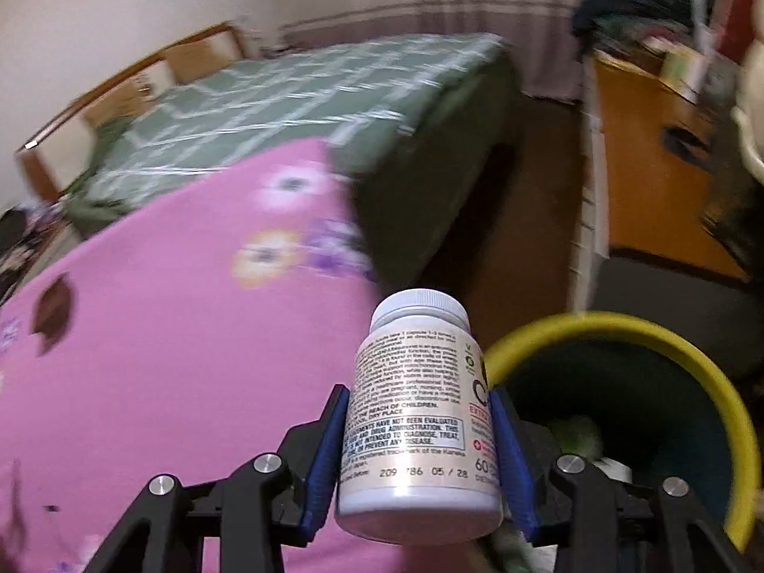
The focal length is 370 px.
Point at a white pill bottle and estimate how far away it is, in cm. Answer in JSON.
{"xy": [415, 421], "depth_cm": 9.1}
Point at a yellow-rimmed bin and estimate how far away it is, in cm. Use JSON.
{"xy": [716, 391], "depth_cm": 20.0}
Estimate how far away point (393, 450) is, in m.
0.09
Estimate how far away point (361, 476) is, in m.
0.09
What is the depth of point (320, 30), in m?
2.42
